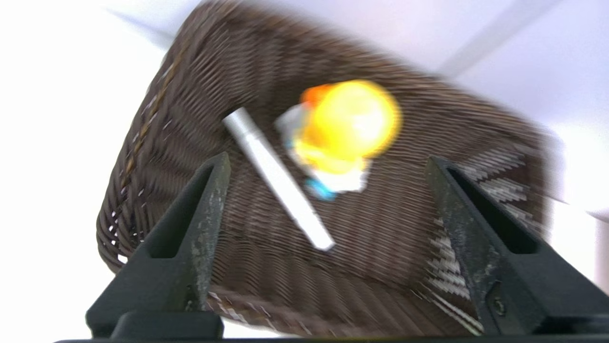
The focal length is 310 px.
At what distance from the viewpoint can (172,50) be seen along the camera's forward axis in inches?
8.10

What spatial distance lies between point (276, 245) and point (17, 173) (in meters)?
0.239

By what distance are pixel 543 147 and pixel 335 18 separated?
0.663 feet

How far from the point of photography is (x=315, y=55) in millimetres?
240

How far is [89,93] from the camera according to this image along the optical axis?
11.77 inches

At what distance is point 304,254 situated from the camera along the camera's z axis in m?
0.290

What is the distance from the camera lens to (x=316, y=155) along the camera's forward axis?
24.1 centimetres

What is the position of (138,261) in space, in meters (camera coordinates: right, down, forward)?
(-0.040, 0.021, 0.073)

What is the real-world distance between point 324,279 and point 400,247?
0.320ft

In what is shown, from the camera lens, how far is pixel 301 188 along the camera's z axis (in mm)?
302

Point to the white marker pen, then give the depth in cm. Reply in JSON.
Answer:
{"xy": [281, 181], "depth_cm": 27.4}

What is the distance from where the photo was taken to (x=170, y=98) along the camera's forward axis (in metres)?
0.205

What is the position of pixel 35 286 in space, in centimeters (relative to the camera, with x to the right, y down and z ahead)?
(-22.3, 9.3, 25.3)

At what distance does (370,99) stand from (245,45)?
0.114m

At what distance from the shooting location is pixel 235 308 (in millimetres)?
185

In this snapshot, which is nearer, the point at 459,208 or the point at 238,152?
the point at 459,208

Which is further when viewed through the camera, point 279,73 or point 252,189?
point 252,189

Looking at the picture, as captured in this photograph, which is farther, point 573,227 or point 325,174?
point 573,227
